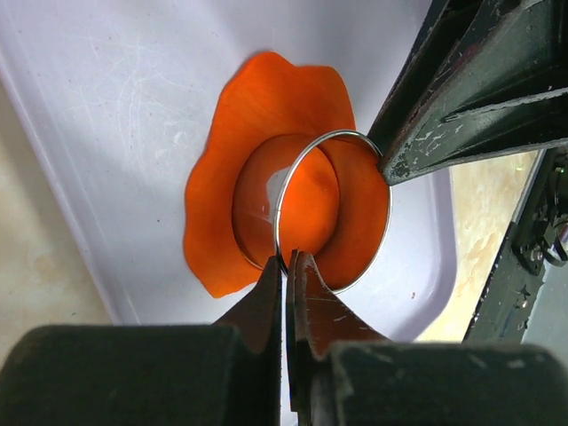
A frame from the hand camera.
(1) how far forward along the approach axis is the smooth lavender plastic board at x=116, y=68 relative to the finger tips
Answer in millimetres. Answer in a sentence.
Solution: Counting only the direction the gripper points, the smooth lavender plastic board is ahead of the jaw tips by 40mm.
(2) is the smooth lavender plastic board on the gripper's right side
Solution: No.
